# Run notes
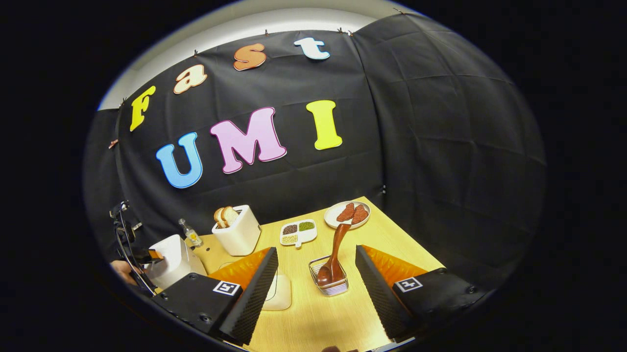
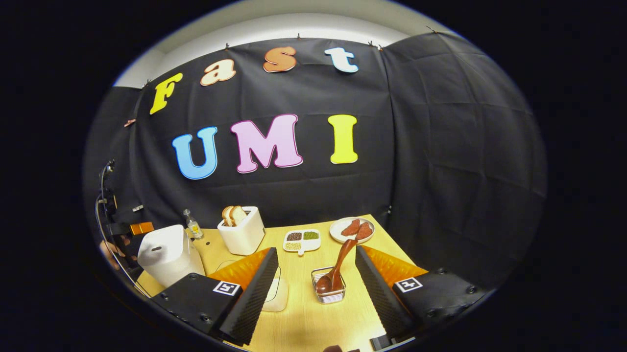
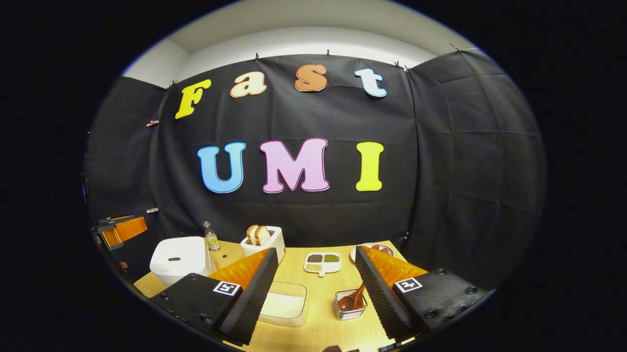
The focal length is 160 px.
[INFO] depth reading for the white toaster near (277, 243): 61 centimetres
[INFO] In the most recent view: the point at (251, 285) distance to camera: 7 centimetres
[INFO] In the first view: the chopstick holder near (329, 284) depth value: 27 centimetres
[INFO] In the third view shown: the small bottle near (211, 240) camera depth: 64 centimetres
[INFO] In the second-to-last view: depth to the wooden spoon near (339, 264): 33 centimetres
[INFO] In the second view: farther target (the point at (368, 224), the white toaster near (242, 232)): the point at (368, 224)
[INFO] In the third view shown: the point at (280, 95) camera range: 76 centimetres
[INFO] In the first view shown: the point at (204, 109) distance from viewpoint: 61 centimetres
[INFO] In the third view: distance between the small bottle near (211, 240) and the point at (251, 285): 81 centimetres
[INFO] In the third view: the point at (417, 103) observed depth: 78 centimetres
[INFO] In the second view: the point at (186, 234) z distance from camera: 42 centimetres
